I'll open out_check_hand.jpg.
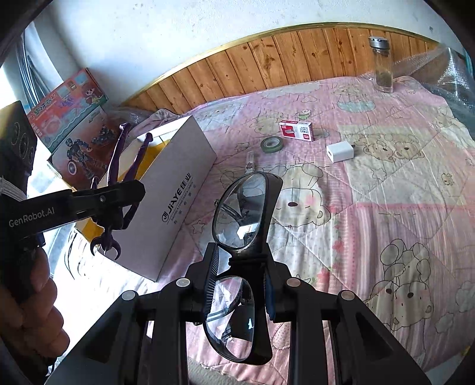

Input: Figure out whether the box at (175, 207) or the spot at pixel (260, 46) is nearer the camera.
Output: The box at (175, 207).
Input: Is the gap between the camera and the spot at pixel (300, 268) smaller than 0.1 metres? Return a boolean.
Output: False
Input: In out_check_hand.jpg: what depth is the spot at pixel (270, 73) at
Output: Approx. 0.556 metres.
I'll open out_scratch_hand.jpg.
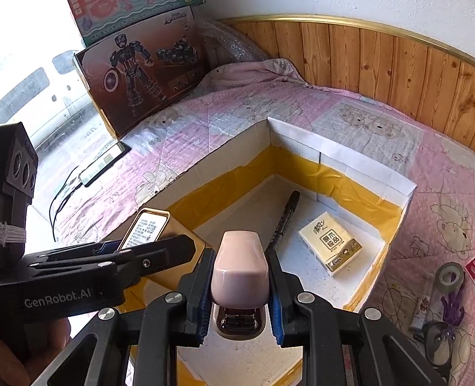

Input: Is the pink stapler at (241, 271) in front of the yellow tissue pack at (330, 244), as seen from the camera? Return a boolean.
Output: True
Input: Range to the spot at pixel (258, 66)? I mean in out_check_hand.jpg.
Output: Approx. 0.545 metres.
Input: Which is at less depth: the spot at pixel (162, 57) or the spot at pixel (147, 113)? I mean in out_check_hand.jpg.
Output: The spot at pixel (162, 57).
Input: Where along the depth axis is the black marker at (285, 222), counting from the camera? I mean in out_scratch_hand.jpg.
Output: Approx. 0.313 metres.
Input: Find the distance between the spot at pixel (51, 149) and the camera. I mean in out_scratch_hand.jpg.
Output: Approx. 2.888 metres.
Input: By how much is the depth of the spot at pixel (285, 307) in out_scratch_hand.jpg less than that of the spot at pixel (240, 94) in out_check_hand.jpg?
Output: 0.590 metres.
